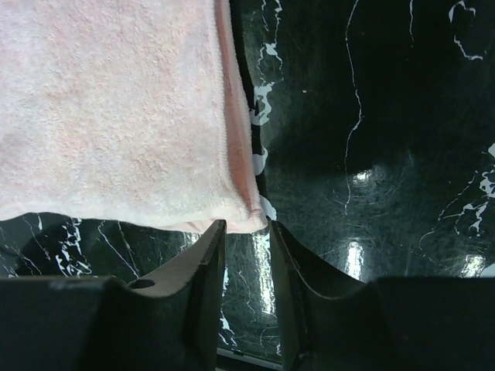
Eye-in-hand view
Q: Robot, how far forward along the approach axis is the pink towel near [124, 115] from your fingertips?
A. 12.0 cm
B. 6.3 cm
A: B
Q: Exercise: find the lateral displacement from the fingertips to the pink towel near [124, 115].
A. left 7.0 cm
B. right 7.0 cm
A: A
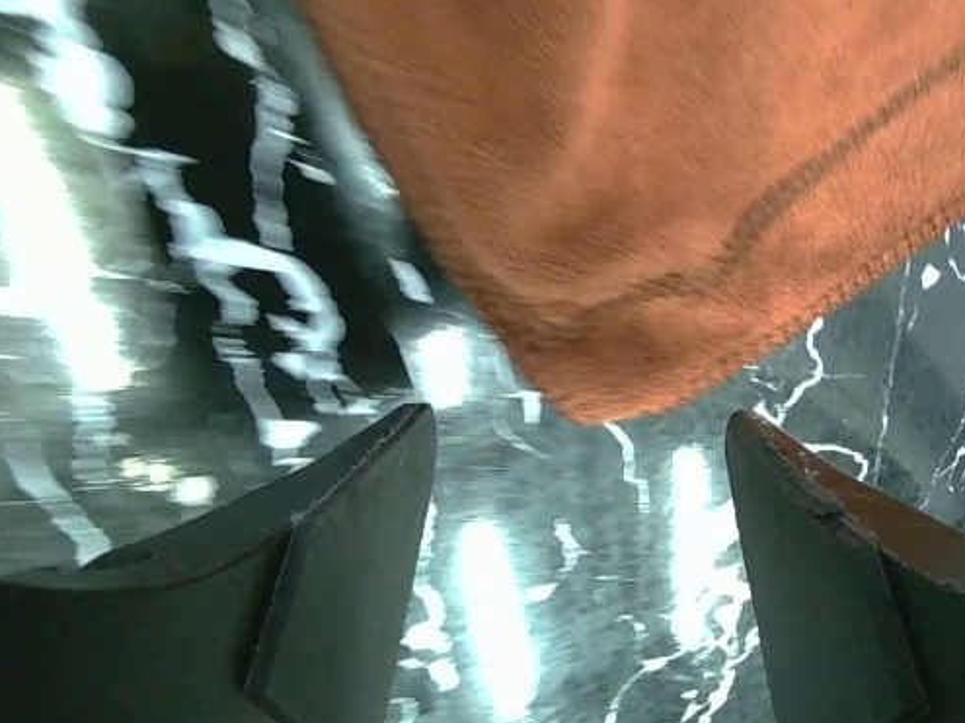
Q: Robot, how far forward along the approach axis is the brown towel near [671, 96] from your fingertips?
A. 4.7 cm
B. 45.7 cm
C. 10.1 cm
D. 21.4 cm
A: A
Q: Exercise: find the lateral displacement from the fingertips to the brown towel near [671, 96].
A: Right 1.7 cm.
